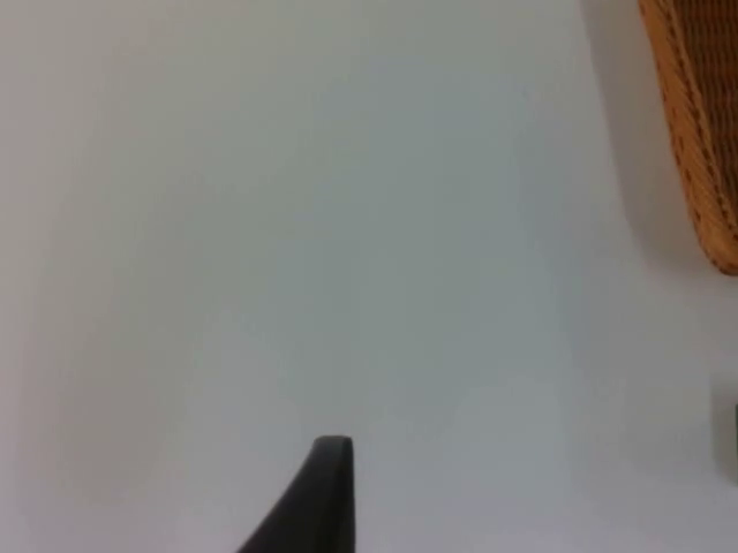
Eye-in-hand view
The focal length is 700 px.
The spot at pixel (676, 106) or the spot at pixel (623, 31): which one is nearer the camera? spot at pixel (676, 106)
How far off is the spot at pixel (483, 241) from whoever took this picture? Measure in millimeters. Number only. 440
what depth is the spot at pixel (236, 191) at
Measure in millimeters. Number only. 448
